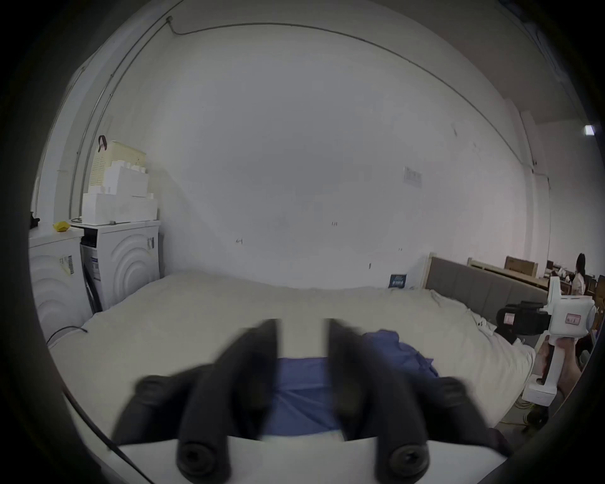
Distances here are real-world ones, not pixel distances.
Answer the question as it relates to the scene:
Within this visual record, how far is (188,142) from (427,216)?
207.9cm

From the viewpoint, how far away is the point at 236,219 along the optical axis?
3.810 ft

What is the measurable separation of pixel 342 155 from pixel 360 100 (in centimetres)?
61.4

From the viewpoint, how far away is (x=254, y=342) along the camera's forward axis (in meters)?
0.075

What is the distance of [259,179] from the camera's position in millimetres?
1146

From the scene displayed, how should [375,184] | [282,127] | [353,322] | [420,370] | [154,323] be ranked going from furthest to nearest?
[375,184], [282,127], [353,322], [154,323], [420,370]

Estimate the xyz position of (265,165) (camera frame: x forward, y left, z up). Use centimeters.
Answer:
(113.7, 25.4, 52.5)

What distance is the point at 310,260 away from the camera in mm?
1259

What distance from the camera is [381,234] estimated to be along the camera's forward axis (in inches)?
51.72

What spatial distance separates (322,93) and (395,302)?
1652 millimetres

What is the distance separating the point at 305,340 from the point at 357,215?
37.65 inches

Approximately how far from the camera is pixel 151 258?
904 millimetres

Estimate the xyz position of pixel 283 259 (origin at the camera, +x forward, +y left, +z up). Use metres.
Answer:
(1.233, 0.133, -0.115)

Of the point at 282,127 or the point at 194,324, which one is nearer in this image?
the point at 194,324

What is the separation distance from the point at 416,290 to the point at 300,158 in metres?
1.379

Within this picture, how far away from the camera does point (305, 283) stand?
127.2 centimetres

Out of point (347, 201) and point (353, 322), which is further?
point (347, 201)

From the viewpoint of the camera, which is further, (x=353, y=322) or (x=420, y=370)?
(x=353, y=322)

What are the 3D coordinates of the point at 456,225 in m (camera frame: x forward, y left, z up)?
(1.405, -1.592, 0.174)

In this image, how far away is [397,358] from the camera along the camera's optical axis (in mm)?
503

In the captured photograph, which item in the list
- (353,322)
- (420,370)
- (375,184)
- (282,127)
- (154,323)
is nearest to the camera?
(420,370)

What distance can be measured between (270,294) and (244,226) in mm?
490

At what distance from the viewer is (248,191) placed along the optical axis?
114.7 cm
